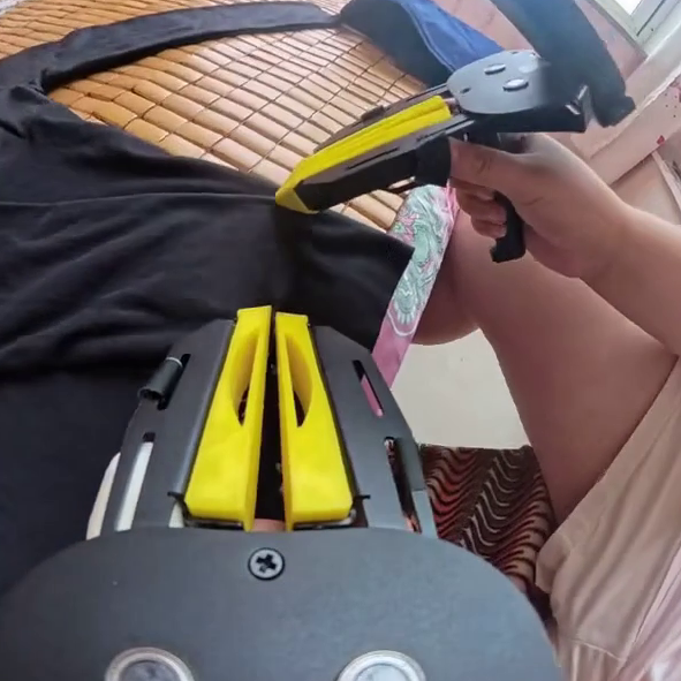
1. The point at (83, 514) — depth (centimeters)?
13.1 cm.
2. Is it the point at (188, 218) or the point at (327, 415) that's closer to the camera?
The point at (327, 415).
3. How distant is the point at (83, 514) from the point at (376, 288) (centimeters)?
24.4 cm.
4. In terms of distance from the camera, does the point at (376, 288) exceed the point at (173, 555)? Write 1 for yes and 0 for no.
1
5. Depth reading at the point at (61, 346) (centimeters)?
14.7 cm.
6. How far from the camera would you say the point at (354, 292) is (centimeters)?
23.2 cm.
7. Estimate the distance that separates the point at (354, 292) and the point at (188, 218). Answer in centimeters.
12.9 cm.
